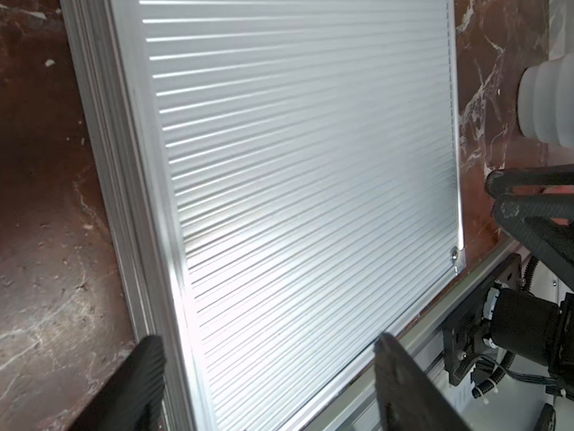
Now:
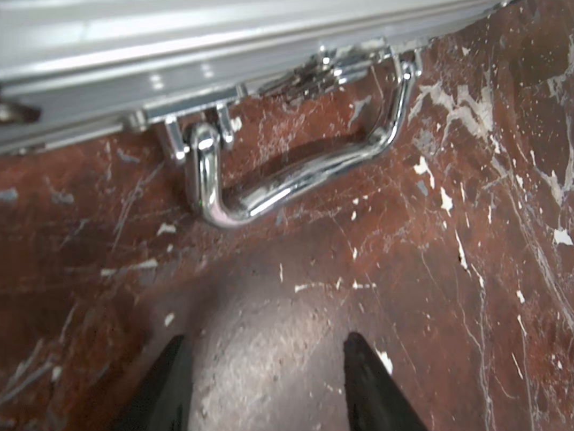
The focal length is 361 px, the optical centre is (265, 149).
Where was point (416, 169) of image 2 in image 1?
hidden
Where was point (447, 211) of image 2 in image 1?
hidden
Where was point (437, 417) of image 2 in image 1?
hidden
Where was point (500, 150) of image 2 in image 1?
hidden
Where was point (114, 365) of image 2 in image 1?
out of view
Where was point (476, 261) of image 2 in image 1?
hidden
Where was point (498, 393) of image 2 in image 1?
hidden
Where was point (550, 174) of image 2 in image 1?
hidden
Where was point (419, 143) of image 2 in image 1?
hidden
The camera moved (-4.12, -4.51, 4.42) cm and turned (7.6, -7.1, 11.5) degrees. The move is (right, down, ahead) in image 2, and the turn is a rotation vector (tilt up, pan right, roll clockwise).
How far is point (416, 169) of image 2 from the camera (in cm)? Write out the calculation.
Match in image 1: hidden, so can't triangulate
Estimated depth ≈ 18.3 cm
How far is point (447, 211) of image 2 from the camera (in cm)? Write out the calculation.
Match in image 1: hidden, so can't triangulate
Estimated depth ≈ 19.1 cm
